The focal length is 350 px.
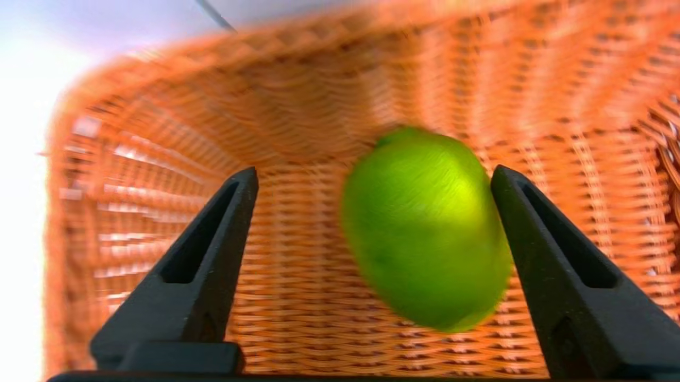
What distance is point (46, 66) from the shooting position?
146 millimetres

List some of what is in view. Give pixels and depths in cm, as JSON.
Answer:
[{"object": "green fruit", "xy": [425, 227], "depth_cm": 12.0}]

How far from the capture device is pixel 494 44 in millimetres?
123

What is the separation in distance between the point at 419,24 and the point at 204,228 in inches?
3.73

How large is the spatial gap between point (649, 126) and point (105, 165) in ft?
0.817

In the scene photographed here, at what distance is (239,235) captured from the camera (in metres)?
0.107

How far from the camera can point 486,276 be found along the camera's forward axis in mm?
124

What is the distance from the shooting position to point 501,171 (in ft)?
0.398

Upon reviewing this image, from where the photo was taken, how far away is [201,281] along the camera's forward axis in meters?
0.079

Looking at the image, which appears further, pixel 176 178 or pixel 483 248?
pixel 176 178

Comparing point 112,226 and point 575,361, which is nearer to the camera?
point 575,361

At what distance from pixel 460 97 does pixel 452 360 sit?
0.129 metres

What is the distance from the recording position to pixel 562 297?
79mm

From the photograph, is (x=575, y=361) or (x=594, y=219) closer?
(x=575, y=361)

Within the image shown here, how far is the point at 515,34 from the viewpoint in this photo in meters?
0.119

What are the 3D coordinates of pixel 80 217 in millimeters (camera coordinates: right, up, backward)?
(-109, -10, -142)

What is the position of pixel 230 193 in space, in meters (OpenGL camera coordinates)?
(-0.037, 0.000, -0.113)

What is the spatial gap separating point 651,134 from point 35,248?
388 mm
